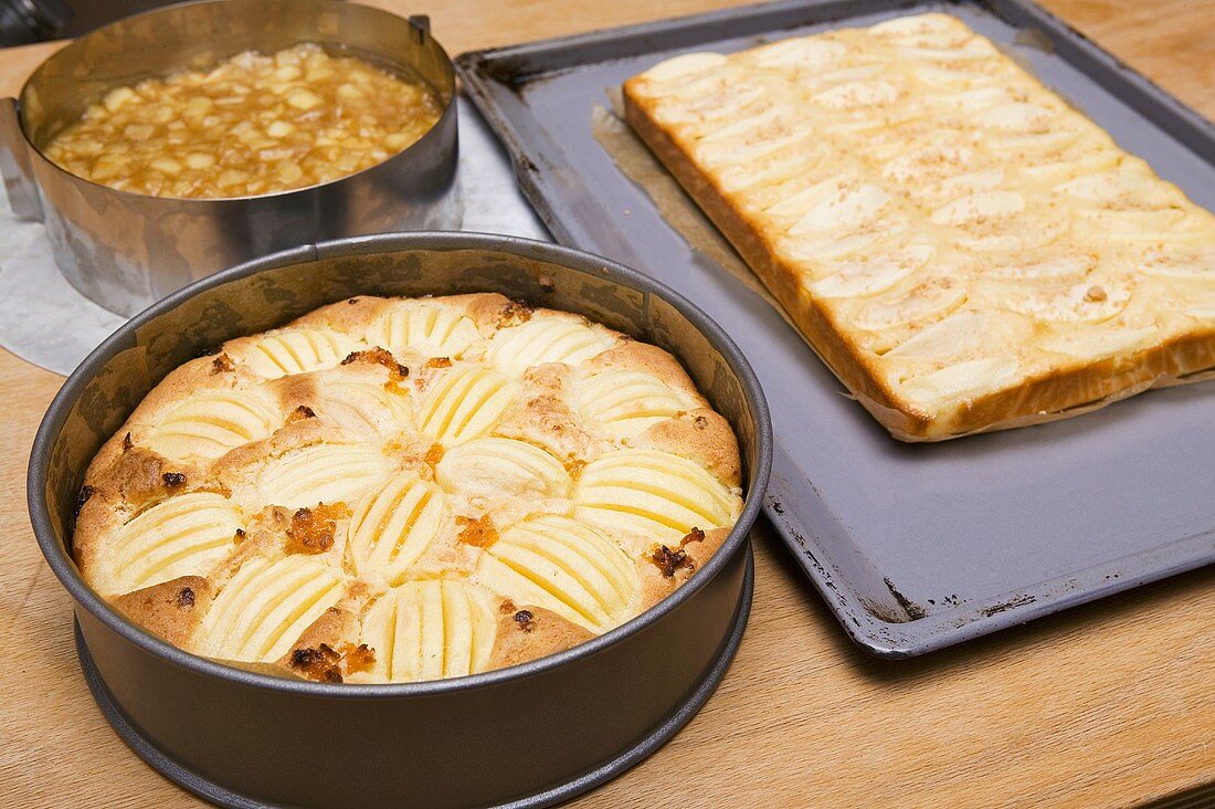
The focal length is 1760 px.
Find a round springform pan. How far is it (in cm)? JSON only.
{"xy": [411, 720], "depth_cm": 57.7}
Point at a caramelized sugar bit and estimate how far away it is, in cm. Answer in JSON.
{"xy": [331, 661], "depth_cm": 60.3}
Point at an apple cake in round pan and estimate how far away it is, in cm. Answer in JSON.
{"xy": [409, 493], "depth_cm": 66.2}
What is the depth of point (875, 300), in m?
0.830
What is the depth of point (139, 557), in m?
0.644
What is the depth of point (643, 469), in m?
0.677
